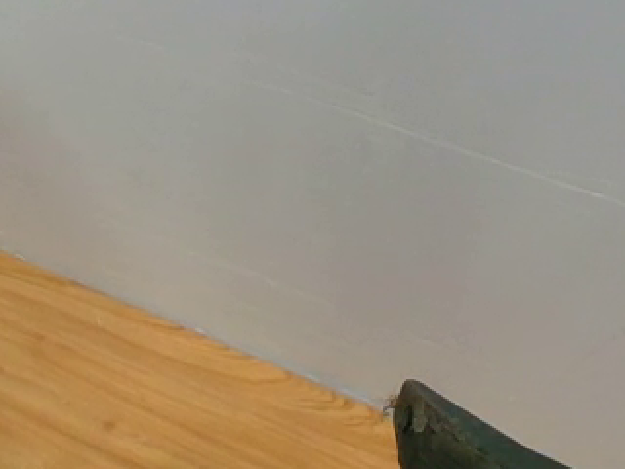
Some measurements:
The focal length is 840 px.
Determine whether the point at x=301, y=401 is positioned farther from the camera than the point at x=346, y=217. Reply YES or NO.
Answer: YES
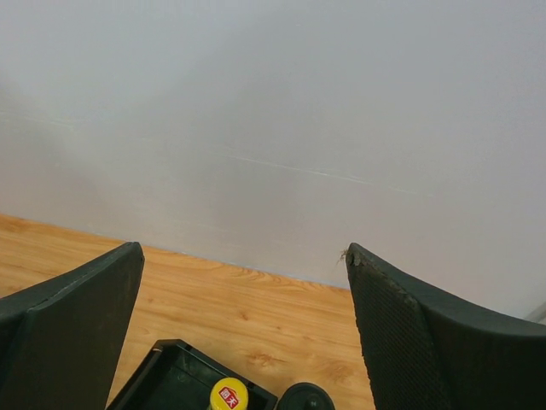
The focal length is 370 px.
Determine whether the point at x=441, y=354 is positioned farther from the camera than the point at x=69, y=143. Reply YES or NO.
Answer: NO
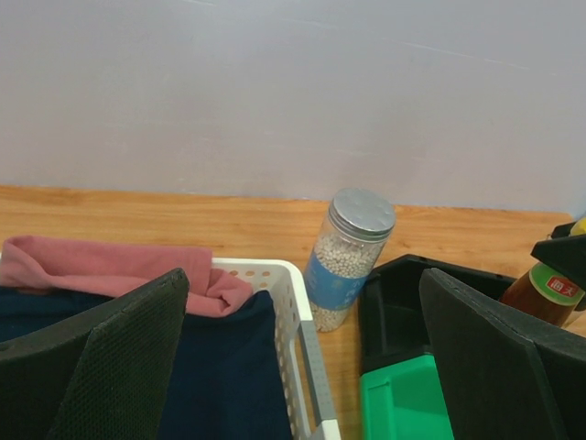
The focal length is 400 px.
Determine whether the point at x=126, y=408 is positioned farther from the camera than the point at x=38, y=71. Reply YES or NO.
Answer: NO
